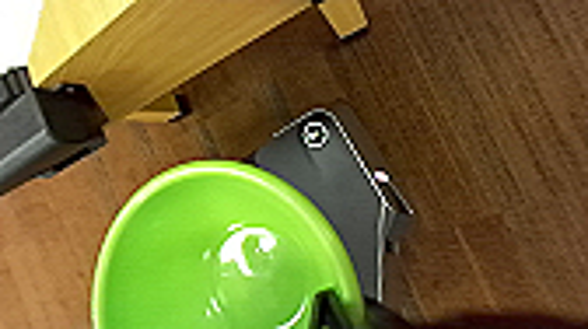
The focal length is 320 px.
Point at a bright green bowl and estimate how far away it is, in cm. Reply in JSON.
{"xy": [222, 253], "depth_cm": 18.1}
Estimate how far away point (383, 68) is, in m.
0.899
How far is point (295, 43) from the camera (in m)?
0.993
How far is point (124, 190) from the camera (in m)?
1.422
